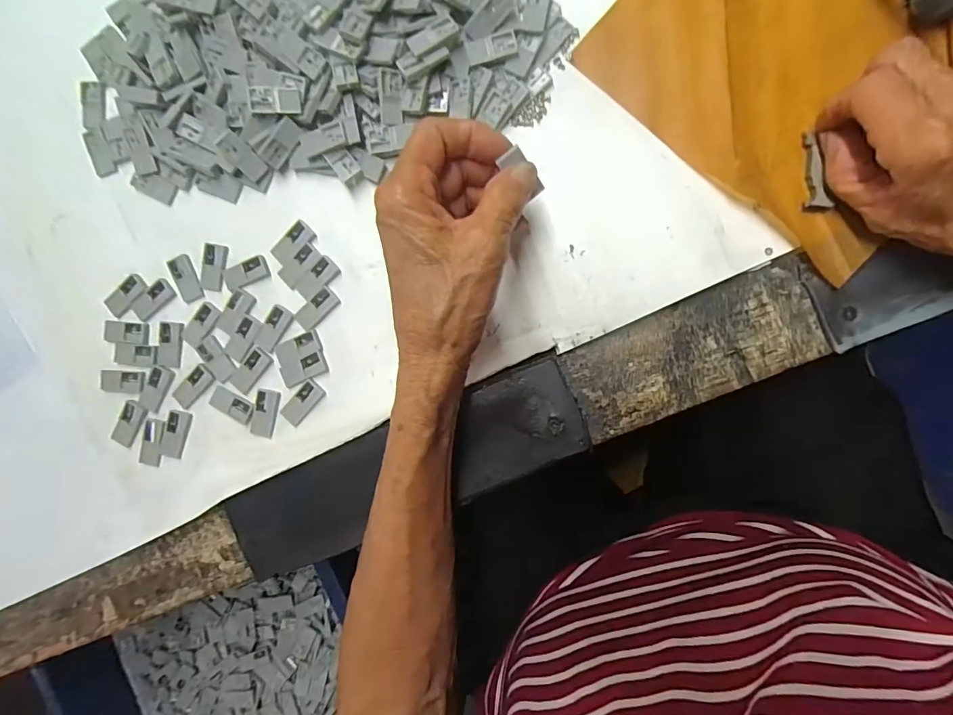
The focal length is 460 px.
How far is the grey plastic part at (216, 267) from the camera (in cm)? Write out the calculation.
Edge pixels: (217, 244), (209, 291)
Actual size ≈ 2.9 cm
Size in the image = √((217 − 209)² + (291 − 244)²) = 48 px
Distance = focal length × actual size ÷ size in the image = 460 × 2.9 ÷ 48 = 27.8 cm
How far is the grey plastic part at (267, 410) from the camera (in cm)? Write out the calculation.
Edge pixels: (270, 389), (259, 436)
Actual size ≈ 2.9 cm
Size in the image = √((270 − 259)² + (436 − 389)²) = 48 px
Distance = focal length × actual size ÷ size in the image = 460 × 2.9 ÷ 48 = 27.8 cm
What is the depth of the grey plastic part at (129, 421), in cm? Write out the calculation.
Edge pixels: (138, 403), (119, 444)
Actual size ≈ 2.9 cm
Size in the image = √((138 − 119)² + (444 − 403)²) = 45 px
Distance = focal length × actual size ÷ size in the image = 460 × 2.9 ÷ 45 = 29.6 cm
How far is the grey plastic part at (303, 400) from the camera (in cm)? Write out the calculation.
Edge pixels: (319, 384), (286, 420)
Actual size ≈ 2.9 cm
Size in the image = √((319 − 286)² + (420 − 384)²) = 49 px
Distance = focal length × actual size ÷ size in the image = 460 × 2.9 ÷ 49 = 27.2 cm
